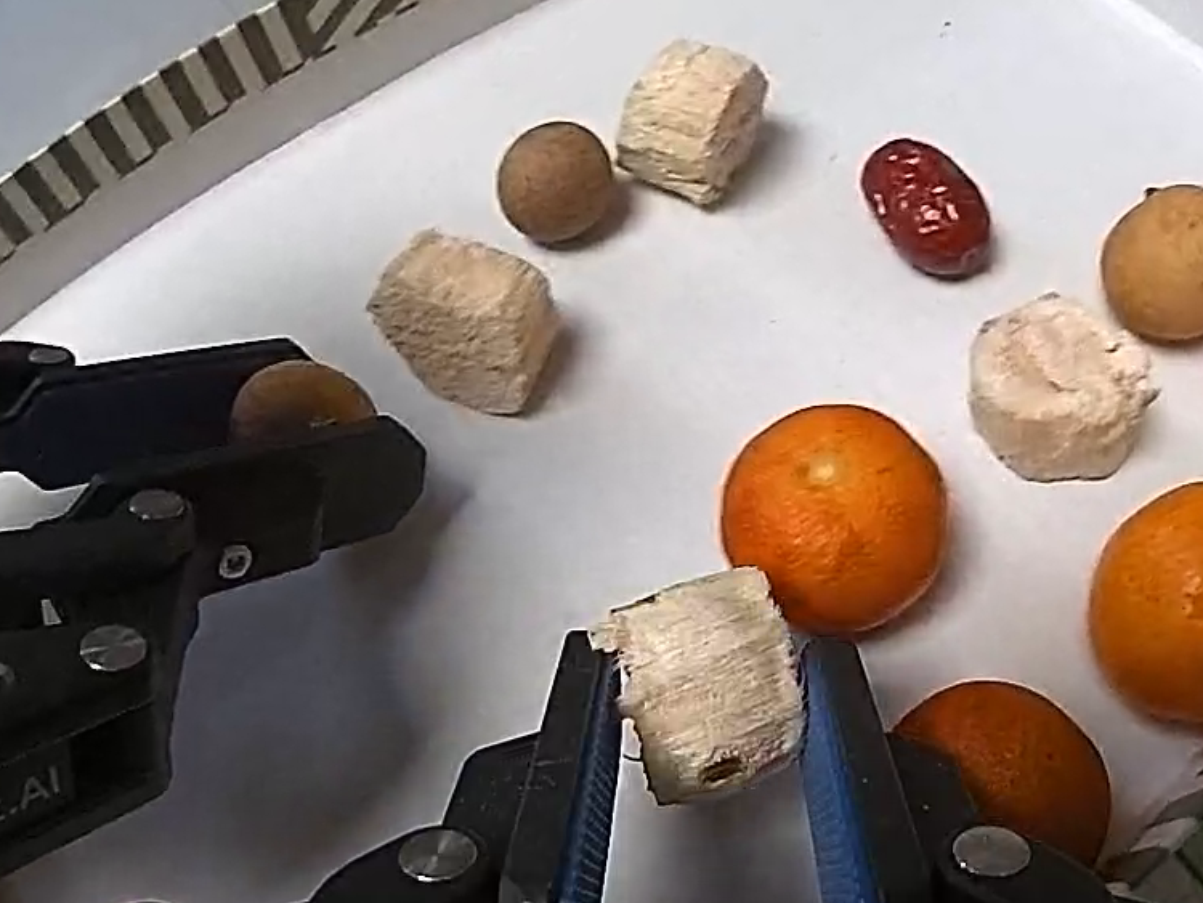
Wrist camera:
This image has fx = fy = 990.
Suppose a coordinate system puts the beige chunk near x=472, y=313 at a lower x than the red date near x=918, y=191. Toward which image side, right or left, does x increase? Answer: right
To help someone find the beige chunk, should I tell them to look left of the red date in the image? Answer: yes
